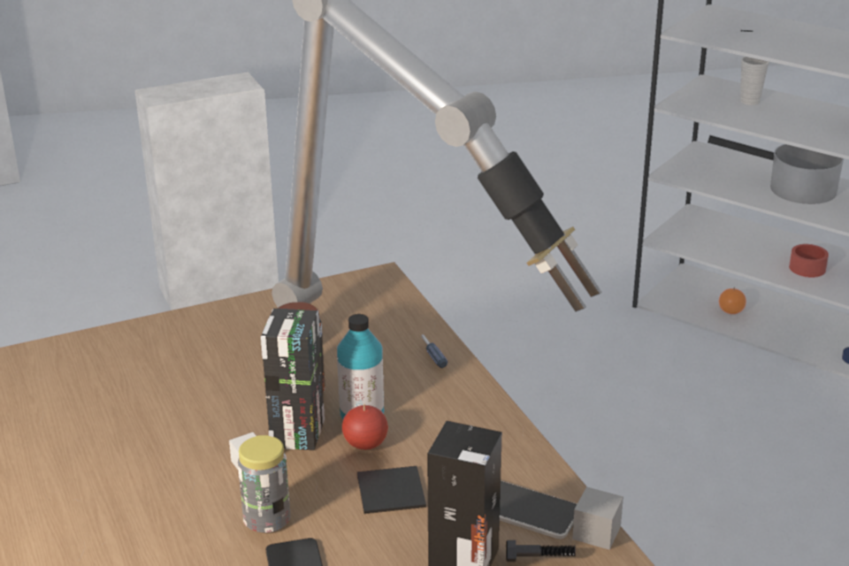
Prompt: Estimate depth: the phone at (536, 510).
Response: Approximately 1.77 m.

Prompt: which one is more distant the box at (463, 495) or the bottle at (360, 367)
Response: The bottle.

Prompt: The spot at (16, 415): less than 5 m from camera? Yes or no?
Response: Yes.

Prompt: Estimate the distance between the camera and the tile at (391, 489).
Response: Approximately 1.82 m.

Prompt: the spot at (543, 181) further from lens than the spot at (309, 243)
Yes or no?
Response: Yes.

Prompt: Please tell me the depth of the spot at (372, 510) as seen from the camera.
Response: Approximately 1.78 m.

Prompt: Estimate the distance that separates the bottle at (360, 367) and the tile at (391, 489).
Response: Approximately 0.19 m.

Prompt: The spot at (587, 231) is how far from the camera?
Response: Approximately 3.99 m.

